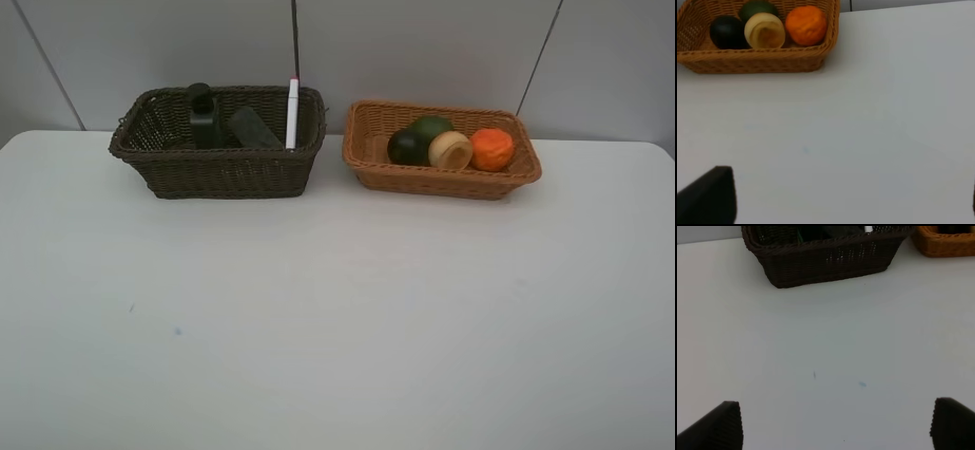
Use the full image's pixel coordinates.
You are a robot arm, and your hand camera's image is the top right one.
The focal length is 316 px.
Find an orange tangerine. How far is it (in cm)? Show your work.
Position in the image: (806, 25)
Edge pixels: (785, 28), (827, 23)
Apparent size = √((827 − 785)² + (28 − 23)²) = 42 px
Physical size ≈ 7.5 cm
Distance = focal length × physical size ÷ apparent size = 316 × 7.5 ÷ 42 = 56.4 cm
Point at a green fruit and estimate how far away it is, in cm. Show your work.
Position in the image: (758, 8)
Edge pixels: (738, 13), (775, 6)
Apparent size = √((775 − 738)² + (13 − 6)²) = 38 px
Physical size ≈ 7.0 cm
Distance = focal length × physical size ÷ apparent size = 316 × 7.0 ÷ 38 = 58.2 cm
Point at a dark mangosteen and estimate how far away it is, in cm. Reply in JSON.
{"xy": [727, 31], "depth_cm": 54.9}
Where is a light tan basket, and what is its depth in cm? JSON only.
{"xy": [756, 62], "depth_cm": 51.9}
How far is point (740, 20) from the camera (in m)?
0.59
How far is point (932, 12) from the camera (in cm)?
65.4
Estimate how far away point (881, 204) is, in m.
0.39
